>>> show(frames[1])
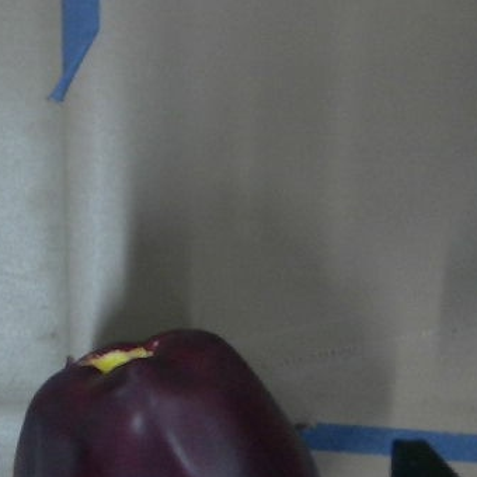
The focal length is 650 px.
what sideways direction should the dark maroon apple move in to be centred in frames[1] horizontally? right
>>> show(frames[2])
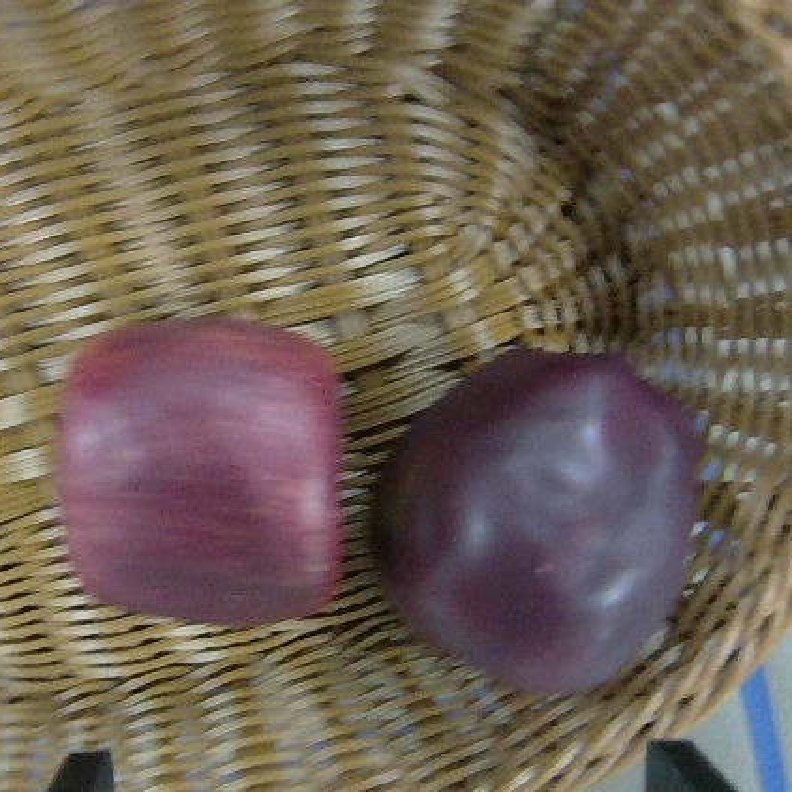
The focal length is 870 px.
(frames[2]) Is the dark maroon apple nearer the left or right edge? left
